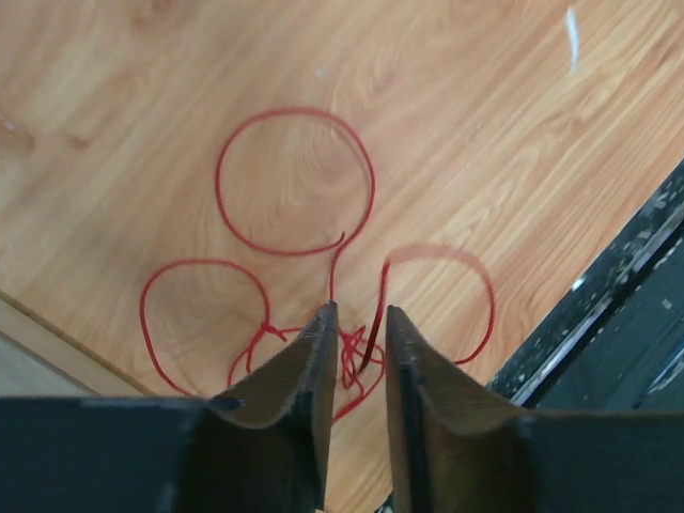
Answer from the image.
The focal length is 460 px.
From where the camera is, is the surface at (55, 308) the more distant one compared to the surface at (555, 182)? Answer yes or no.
No.

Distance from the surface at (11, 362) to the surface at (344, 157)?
~17.7cm.

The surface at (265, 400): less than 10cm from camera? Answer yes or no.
Yes.

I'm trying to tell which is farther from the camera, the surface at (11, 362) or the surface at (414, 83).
The surface at (414, 83).

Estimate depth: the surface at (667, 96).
~27.1cm.

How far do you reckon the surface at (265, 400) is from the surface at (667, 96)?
~31.3cm.

